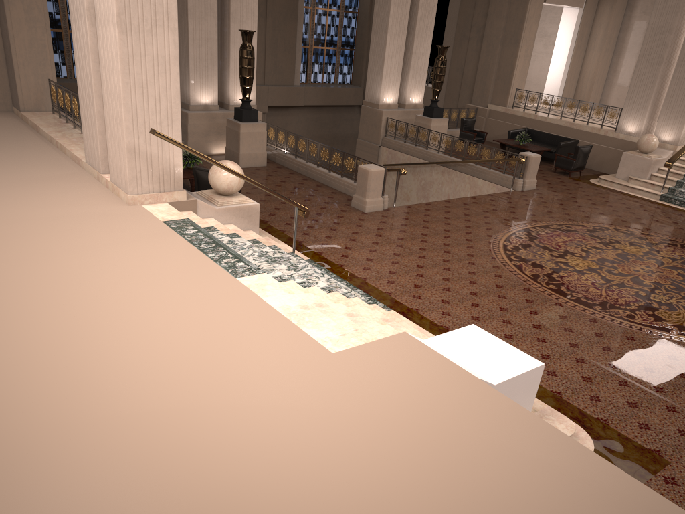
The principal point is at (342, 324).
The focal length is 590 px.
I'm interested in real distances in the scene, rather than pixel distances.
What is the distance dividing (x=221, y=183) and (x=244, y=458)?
552cm

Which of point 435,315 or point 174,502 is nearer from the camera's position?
point 174,502

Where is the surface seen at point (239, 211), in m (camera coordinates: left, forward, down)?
(1.43, 8.17, -1.57)

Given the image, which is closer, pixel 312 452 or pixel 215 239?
pixel 312 452

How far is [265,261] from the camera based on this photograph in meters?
6.76

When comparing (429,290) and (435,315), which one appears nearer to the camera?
(435,315)

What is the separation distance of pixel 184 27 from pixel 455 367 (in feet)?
38.8

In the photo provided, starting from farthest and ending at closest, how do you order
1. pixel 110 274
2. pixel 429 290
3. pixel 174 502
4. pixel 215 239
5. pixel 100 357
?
pixel 429 290, pixel 215 239, pixel 110 274, pixel 100 357, pixel 174 502

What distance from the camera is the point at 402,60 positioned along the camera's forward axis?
16.8 metres

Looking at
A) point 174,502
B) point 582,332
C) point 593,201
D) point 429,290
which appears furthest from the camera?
point 593,201

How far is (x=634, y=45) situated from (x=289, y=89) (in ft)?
40.9

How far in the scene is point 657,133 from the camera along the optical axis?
15.6 metres

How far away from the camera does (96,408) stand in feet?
12.1

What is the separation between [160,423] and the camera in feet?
11.9

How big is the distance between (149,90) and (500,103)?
15336 millimetres

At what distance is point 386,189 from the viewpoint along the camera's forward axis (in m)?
17.4

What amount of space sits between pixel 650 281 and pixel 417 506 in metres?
7.84

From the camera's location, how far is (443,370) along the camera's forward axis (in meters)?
4.49

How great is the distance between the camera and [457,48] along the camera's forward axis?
2032 centimetres

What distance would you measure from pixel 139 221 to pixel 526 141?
1332 centimetres

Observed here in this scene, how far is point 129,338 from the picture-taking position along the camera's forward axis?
4470 millimetres

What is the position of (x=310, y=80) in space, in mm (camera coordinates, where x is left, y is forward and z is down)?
(1270, 23561, -9751)

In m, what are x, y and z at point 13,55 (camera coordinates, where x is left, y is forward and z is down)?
(5.94, 10.65, -4.87)
